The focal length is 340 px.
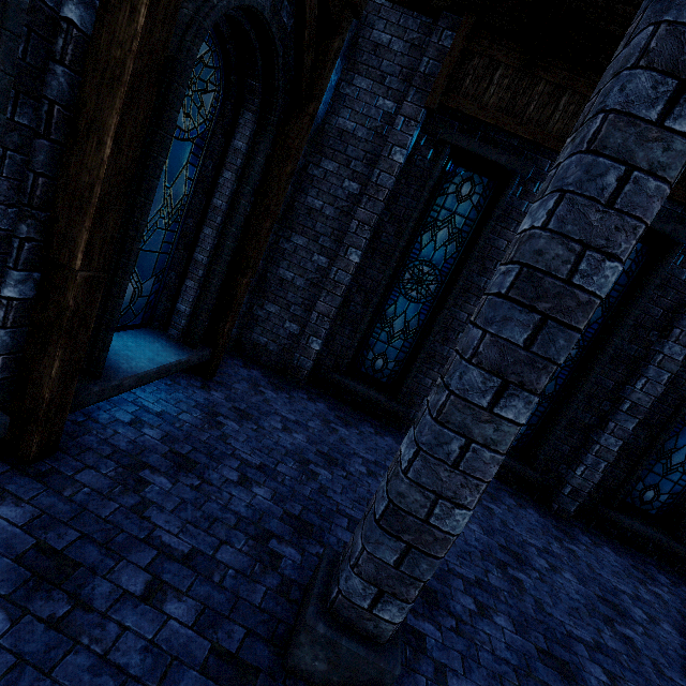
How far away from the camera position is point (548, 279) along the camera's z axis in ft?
6.01

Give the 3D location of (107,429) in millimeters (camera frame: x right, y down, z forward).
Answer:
(-2651, 972, 3865)

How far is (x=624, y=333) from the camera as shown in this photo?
6.24 metres

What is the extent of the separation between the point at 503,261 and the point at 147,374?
407cm

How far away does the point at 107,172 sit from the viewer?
8.18 ft

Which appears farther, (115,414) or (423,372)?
(423,372)

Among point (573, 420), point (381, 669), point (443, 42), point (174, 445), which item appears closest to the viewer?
point (381, 669)

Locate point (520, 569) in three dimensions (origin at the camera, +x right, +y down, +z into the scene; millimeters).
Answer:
(2442, 3121, 4723)

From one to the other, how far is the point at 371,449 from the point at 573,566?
3584 mm

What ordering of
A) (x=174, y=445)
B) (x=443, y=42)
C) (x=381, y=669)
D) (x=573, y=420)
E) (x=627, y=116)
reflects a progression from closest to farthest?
(x=627, y=116)
(x=381, y=669)
(x=174, y=445)
(x=443, y=42)
(x=573, y=420)

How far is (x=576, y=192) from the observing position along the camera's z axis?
1.76 meters

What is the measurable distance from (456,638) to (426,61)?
817 cm

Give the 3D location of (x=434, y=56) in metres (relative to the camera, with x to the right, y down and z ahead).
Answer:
(1.58, -4.94, 5.91)

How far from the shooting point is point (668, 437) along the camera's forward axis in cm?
672

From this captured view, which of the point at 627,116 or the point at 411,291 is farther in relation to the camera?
the point at 411,291

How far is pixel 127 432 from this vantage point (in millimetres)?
3947

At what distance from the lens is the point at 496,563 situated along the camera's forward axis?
4633 mm

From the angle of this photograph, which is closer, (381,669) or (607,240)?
(607,240)

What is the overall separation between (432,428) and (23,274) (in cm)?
322

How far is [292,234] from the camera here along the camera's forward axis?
6.89m

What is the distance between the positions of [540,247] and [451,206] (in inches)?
215

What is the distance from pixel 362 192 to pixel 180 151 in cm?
338

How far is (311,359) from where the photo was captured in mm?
7172
